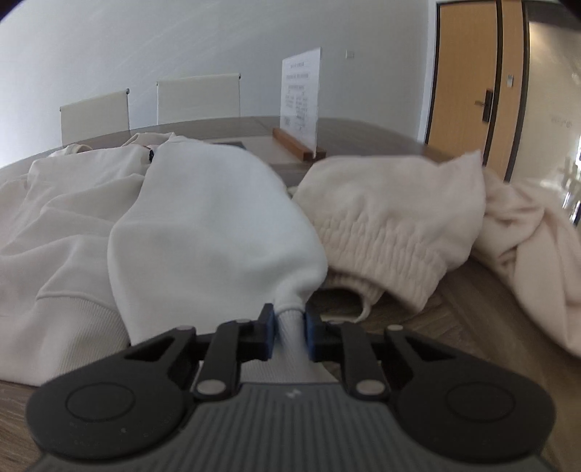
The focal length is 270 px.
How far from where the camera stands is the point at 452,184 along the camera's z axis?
291 millimetres

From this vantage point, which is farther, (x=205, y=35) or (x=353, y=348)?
(x=205, y=35)

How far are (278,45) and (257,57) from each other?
8.95 inches

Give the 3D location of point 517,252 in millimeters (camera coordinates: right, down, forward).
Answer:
(235, 6, 208)

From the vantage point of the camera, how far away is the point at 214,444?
39 millimetres

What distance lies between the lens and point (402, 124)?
2.75 metres

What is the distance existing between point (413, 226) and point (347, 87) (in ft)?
8.93

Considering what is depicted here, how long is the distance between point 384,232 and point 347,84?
8.962 feet

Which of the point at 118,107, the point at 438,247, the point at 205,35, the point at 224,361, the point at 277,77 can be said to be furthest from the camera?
the point at 277,77

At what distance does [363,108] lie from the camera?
2.52 meters

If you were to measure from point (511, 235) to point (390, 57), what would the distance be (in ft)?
9.91

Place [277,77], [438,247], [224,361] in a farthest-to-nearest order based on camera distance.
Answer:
[277,77] > [438,247] > [224,361]

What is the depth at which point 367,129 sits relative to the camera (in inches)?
38.12

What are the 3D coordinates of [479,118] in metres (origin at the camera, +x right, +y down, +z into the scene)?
(1.918, -1.306, 2.025)

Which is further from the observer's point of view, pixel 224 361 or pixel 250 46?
pixel 250 46

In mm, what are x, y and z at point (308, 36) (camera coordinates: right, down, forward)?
(164, -1971, 1969)

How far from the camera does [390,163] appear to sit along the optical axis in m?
0.33

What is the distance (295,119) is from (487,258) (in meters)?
0.49

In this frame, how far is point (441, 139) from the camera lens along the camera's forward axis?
2.57 m

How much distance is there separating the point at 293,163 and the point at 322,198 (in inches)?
9.92

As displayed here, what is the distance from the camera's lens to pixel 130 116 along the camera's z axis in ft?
6.15

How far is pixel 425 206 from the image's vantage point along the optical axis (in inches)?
9.54

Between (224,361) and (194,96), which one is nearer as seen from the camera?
(224,361)
